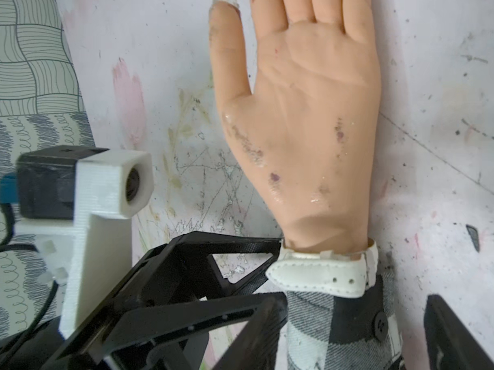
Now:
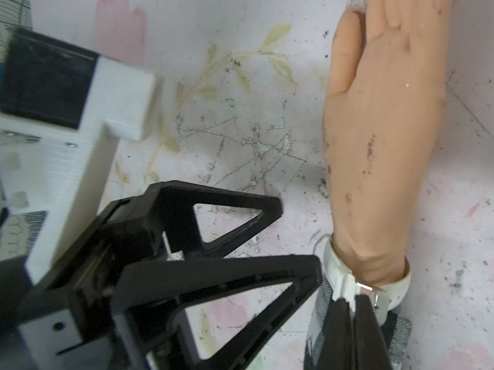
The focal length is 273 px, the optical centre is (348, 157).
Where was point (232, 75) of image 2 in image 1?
[197, 112]
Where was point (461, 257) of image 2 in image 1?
[387, 239]
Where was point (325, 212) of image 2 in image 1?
[281, 217]
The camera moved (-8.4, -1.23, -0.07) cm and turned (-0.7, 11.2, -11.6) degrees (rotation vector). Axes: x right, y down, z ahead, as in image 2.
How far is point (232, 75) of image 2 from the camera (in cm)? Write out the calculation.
In image 1: (197, 112)
Lens distortion: small, but non-square pixels can throw off triangulation
Depth by eye: about 23.0 cm
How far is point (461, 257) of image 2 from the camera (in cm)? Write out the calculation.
In image 1: (387, 239)
Lens distortion: small, but non-square pixels can throw off triangulation
Depth by eye: about 16.0 cm
